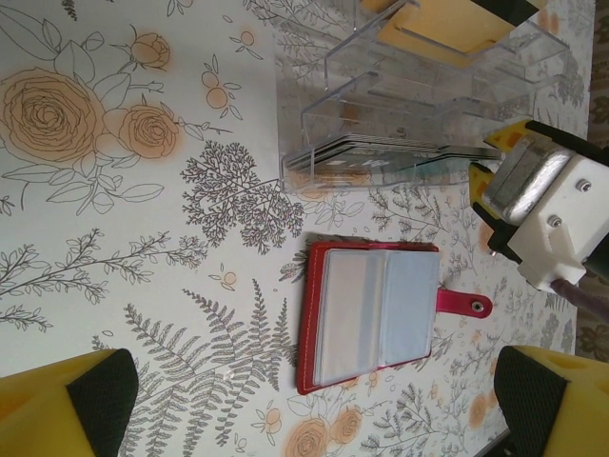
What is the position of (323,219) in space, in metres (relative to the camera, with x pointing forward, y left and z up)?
(0.260, -0.011, 0.007)

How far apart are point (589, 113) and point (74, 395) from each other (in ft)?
2.81

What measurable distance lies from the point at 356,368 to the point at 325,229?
0.11 metres

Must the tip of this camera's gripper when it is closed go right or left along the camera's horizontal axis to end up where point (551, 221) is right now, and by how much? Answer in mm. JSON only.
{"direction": "right", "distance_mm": 114}

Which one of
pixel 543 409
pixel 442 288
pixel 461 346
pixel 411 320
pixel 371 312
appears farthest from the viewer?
pixel 461 346

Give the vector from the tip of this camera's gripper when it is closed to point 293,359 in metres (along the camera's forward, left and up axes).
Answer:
(0.156, 0.011, -0.054)

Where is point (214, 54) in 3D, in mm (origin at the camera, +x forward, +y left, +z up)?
(203, 51, 96)

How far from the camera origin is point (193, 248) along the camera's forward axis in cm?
20.2

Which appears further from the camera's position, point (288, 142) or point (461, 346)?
point (461, 346)

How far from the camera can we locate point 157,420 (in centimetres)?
19.5

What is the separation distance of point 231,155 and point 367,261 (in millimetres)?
127

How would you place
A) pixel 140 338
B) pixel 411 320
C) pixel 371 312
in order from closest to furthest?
pixel 140 338 < pixel 371 312 < pixel 411 320

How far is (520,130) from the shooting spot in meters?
0.25

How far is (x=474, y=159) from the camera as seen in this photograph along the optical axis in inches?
10.82

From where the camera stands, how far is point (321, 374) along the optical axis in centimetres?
25.4

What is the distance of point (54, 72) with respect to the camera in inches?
6.25

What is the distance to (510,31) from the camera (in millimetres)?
209

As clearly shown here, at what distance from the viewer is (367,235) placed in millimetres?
289

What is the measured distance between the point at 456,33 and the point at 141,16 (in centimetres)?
16.1

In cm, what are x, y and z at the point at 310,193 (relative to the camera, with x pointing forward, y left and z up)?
(25.2, -0.2, 2.4)

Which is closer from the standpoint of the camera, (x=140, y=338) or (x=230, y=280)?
(x=140, y=338)

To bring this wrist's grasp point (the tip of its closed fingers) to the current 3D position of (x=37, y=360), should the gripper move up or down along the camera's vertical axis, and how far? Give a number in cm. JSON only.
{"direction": "down", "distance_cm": 2.3}

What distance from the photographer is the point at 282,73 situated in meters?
0.23

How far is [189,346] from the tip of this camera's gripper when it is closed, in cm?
13.2

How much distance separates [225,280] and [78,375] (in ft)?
0.46

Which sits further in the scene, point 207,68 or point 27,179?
point 207,68

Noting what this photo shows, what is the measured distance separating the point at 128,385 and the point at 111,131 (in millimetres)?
128
